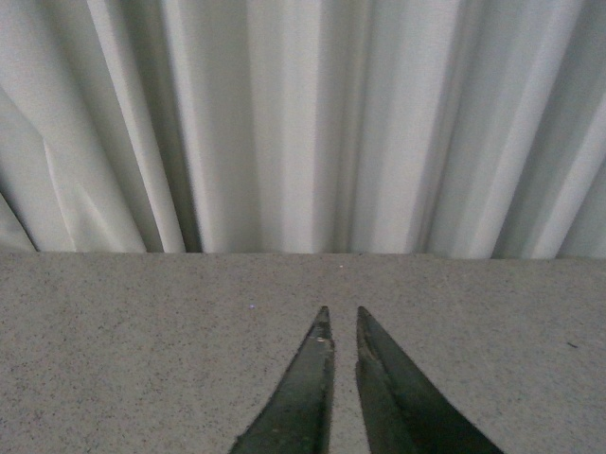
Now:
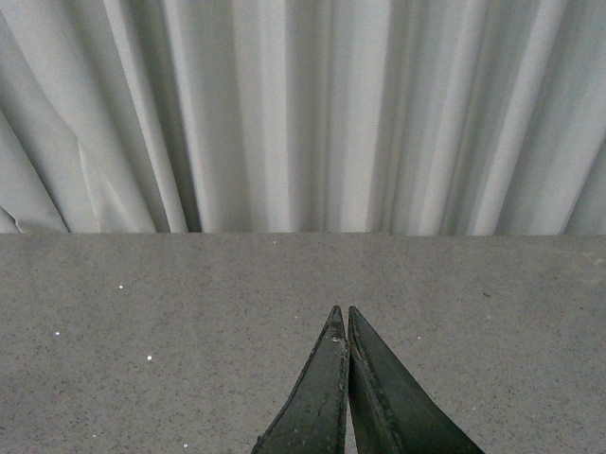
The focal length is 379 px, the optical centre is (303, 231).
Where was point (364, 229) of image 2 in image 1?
[402, 251]
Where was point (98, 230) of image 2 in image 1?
[73, 248]
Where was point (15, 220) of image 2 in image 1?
out of view
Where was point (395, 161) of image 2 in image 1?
[444, 171]
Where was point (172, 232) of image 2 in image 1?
[166, 252]
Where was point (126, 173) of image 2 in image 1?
[107, 181]
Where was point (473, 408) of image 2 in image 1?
out of view
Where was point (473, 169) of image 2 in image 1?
[539, 183]
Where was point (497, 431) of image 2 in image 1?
out of view
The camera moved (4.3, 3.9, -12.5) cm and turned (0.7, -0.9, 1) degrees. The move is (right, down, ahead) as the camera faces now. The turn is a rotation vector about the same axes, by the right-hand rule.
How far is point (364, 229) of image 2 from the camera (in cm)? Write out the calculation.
In image 1: (402, 251)
Lens distortion: small
Without the rotation = (402, 251) rotated by (-0.7, 0.9, -1) degrees = (409, 254)
Disparity in x = 409 - 364 = 45 px
Pixels from centre = 409 - 303 = 106 px
Depth = (focal length · move right - pixels from centre · move ahead) / disparity = (379 · 4.3 - 106 · (-12.5)) / 45 = (1629.7 - (-1325)) / 45 = 2954.7 / 45 = 65.7 cm
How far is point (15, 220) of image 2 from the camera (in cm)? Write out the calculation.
In image 1: out of view, so can't triangulate
Estimated depth ≈ 64.5 cm
